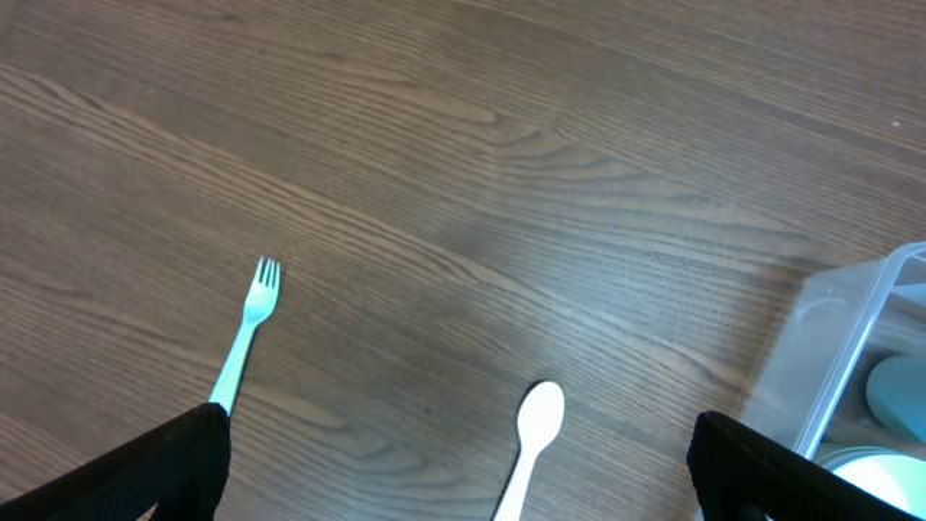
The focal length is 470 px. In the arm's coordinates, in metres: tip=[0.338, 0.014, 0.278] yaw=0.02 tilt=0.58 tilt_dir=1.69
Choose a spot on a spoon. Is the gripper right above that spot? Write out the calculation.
Spoon: at (541, 411)
Spot straight below the gripper: (485, 346)
Gap right in the image ≈ 0.044 m
Gap up in the image ≈ -0.049 m
Image right, in the arm's axes = (cos(yaw), sin(yaw)) = (cos(0.02), sin(0.02)) = (1.000, 0.020)
Image up, in the arm's axes = (-sin(yaw), cos(yaw)) = (-0.020, 1.000)
Move = gap right · image right + gap up · image up = 0.044 · (1.000, 0.020) + (-0.049) · (-0.020, 1.000) = (0.045, -0.048) m
Goal = tip + move = (0.338, 0.014) + (0.045, -0.048) = (0.383, -0.034) m
Distance to move = √(0.045² + (-0.048)²) = 0.066 m
Lined up (within 0.02 m)? 0.066 ≥ 0.02, so no
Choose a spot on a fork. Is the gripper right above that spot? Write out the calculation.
Fork: at (265, 284)
Spot straight below the gripper: (485, 346)
Gap right in the image ≈ -0.182 m
Gap up in the image ≈ 0.049 m
Image right, in the arm's axes = (cos(yaw), sin(yaw)) = (cos(0.02), sin(0.02)) = (1.000, 0.020)
Image up, in the arm's axes = (-sin(yaw), cos(yaw)) = (-0.020, 1.000)
Move = gap right · image right + gap up · image up = -0.182 · (1.000, 0.020) + 0.049 · (-0.020, 1.000) = (-0.183, 0.045) m
Goal = tip + move = (0.338, 0.014) + (-0.183, 0.045) = (0.155, 0.059) m
Distance to move = √((-0.183)² + 0.045²) = 0.188 m
Lined up (within 0.02 m)? 0.188 ≥ 0.02, so no
